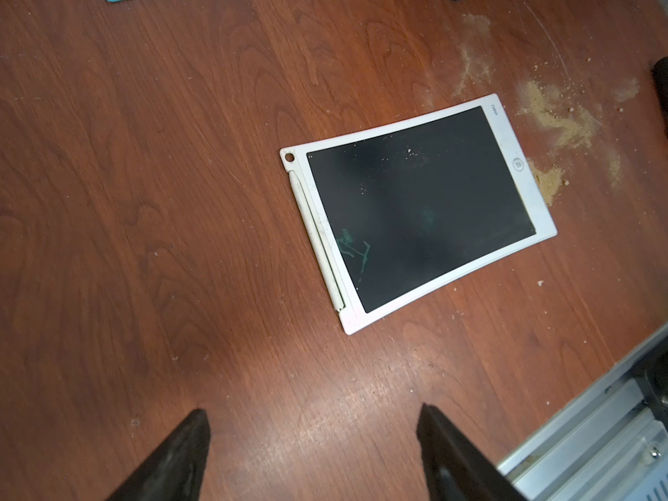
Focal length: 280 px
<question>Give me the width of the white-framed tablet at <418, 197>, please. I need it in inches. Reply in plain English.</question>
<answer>The real-world width of the white-framed tablet at <418, 197> is close to 6 inches.</answer>
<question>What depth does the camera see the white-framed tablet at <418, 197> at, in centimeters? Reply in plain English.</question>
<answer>The estimated depth of the white-framed tablet at <418, 197> from the camera is 27 centimeters.</answer>
